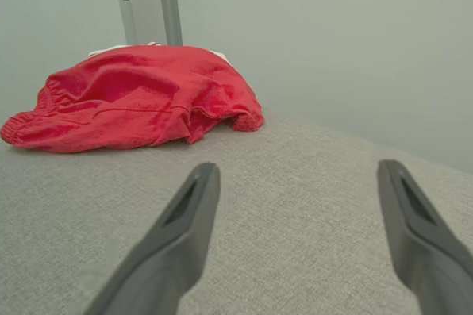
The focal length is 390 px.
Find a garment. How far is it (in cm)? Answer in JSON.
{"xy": [134, 95], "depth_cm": 41.7}
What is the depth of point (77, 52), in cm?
87.2
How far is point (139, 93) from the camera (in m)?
0.42
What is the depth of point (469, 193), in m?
0.34
